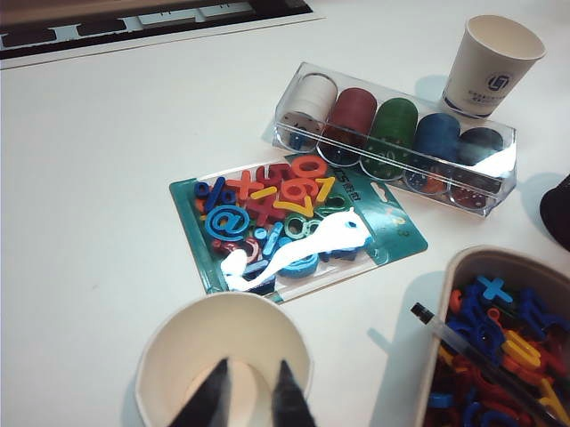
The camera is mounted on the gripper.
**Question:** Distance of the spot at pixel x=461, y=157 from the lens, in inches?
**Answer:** Depth: 13.4 inches.

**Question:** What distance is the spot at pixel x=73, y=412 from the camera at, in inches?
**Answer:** Roughly 9.2 inches.

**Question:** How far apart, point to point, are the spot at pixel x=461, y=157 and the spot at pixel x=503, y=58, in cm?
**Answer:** Somewhere around 10.0 centimeters.

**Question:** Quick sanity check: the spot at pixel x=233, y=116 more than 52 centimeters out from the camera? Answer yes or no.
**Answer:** No.

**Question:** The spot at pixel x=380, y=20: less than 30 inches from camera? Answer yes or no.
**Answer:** Yes.

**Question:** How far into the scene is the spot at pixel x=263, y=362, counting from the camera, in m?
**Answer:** The depth is 0.236 meters.

